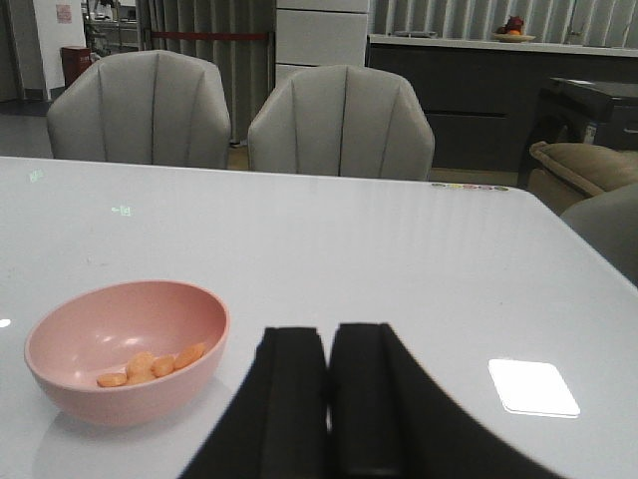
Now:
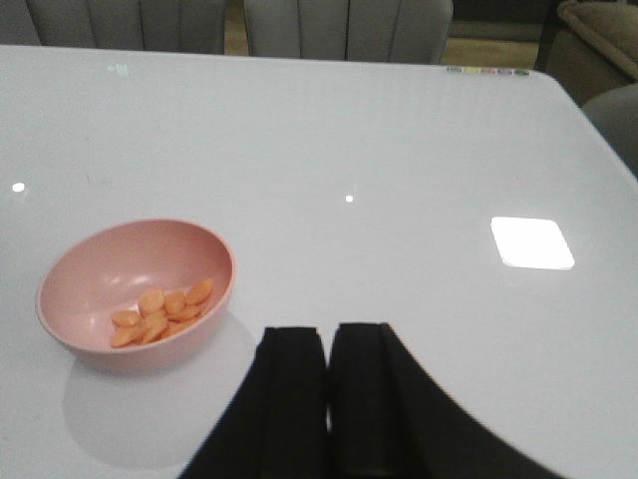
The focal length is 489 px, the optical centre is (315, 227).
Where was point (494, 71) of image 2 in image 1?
[476, 187]
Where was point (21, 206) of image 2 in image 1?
[19, 282]
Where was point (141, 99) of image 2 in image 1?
[146, 199]
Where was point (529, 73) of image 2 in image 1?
[508, 189]
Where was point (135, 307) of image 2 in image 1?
[122, 370]
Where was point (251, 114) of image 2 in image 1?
[250, 213]
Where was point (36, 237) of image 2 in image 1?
[28, 308]
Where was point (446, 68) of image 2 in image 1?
[431, 183]
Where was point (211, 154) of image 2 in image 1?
[210, 243]
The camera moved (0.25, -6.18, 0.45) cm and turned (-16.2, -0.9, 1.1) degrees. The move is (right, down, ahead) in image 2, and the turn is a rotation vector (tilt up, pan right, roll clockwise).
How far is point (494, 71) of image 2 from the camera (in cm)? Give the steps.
Same point in image 1: (476, 187)
Lens distortion: small
With the camera's turn undone = (476, 187) rotated by (16.2, 0.9, -1.1) degrees = (494, 36)
Parallax in y = 36 - 71 = -35 px
Pixels from centre = 36 - 227 = -191 px
Depth = (focal length * move down - pixels from centre * move ahead) / parallax = (489 * (-6.18) - (-191) * 0.45) / (-35) = (-3022.02 - (-85.95)) / (-35) = -2936.07 / (-35) = 83.9 cm
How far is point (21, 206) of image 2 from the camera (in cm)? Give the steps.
Same point in image 1: (19, 282)
Lens distortion: small
With the camera's turn undone = (19, 282) rotated by (16.2, 0.9, -1.1) degrees = (27, 148)
Parallax in y = 148 - 206 = -58 px
Pixels from centre = 148 - 227 = -79 px
Depth = (focal length * move down - pixels from centre * move ahead) / parallax = (489 * (-6.18) - (-79) * 0.45) / (-58) = (-3022.02 - (-35.55)) / (-58) = -2986.47 / (-58) = 51.5 cm
